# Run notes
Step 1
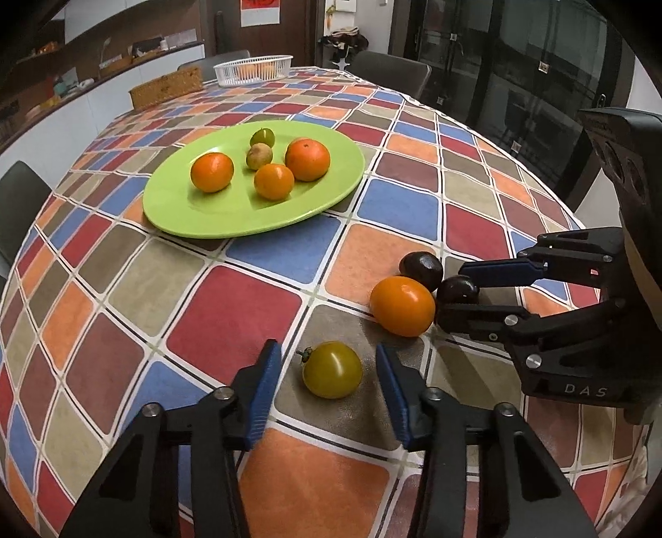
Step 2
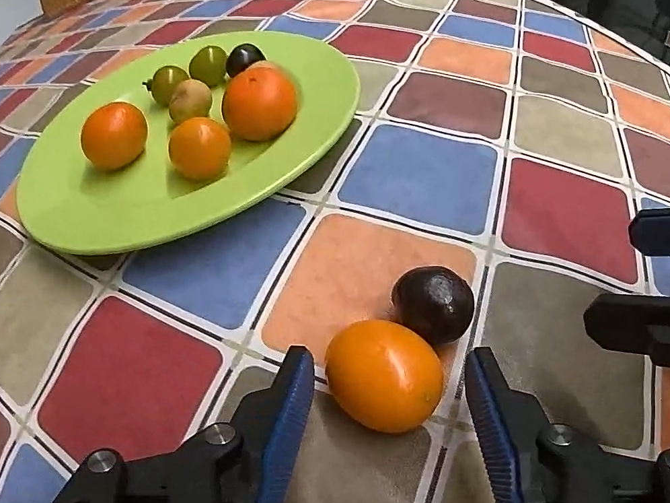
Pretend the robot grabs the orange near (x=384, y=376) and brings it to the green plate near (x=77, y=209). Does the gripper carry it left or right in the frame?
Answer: left
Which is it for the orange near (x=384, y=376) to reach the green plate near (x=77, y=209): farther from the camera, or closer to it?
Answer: farther
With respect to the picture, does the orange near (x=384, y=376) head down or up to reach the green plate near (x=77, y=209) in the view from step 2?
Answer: up
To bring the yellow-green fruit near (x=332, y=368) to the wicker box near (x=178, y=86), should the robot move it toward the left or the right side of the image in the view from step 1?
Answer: left
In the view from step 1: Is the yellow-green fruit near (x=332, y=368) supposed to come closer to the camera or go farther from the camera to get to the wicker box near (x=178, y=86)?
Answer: farther
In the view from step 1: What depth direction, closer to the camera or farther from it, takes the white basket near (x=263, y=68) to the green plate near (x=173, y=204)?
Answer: closer
